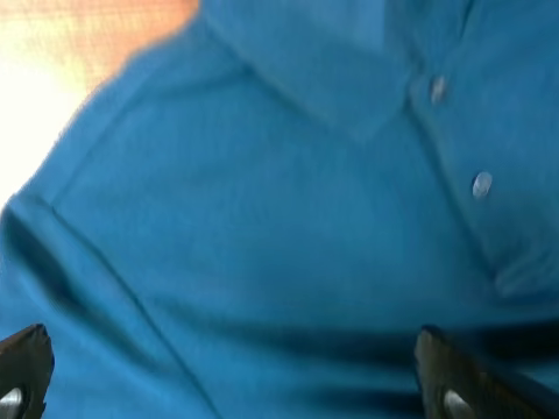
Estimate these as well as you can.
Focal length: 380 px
To push the button at pixel <482, 182> off the nearer of the photo's left and right edges, which side of it do I poke, left or right?
Options: right | left

left

Would sliding the collar at pixel <330, 68> leftward in the image start closing the horizontal gap to the button at pixel <482, 182>?
Options: yes | no

no

With a gradient filter shading the upper part of the frame, which of the collar at pixel <330, 68> or the button at pixel <482, 182> receives heavier shading?
Options: the collar | the button

the collar

Should someone push the collar at pixel <330, 68> rightward, as the camera sees it, to bring it within the gripper's reach?
Options: no | yes

no

